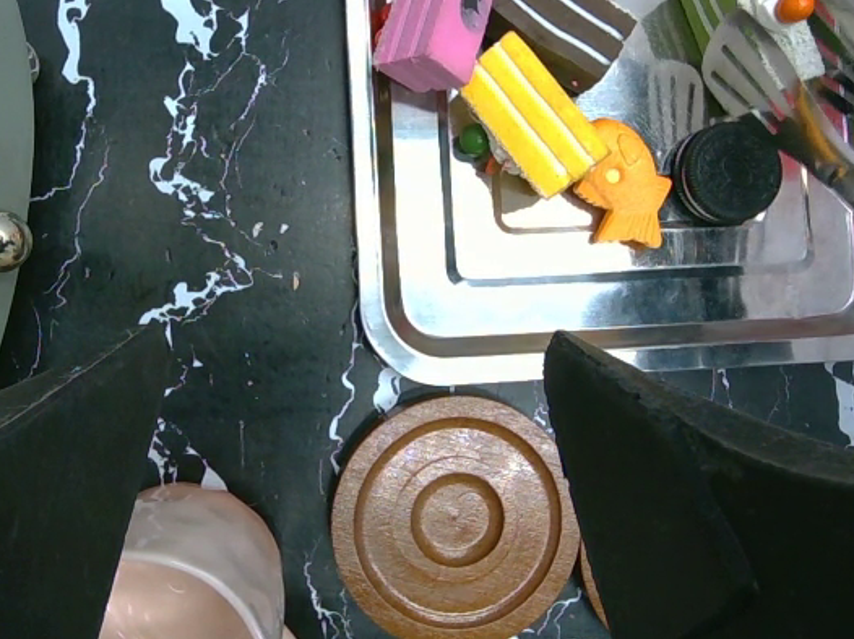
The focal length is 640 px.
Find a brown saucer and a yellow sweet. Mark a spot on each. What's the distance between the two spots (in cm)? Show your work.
Brown saucer: at (457, 536), depth ≈ 27.5 cm
Yellow sweet: at (521, 104), depth ≈ 25.7 cm
Difference in the image plane ≈ 18.4 cm
Depth difference = 27.5 − 25.7 = 1.8 cm
Total distance = √(difference in the image plane² + depth difference²) = √(18.4² + 1.8²) = 18.5 cm
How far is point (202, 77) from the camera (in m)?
0.29
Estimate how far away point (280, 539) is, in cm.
27.8
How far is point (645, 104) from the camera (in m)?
0.30
